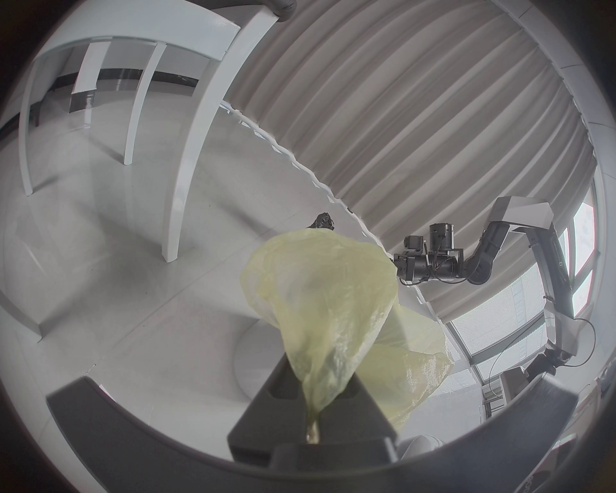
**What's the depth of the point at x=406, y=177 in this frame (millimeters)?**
1045

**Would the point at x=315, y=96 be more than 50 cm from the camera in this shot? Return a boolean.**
true

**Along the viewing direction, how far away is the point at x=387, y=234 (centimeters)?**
124.7

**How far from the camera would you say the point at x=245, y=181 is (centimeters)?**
65.6

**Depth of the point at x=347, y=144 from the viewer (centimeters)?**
103.3

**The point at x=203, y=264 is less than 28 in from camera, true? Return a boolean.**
true

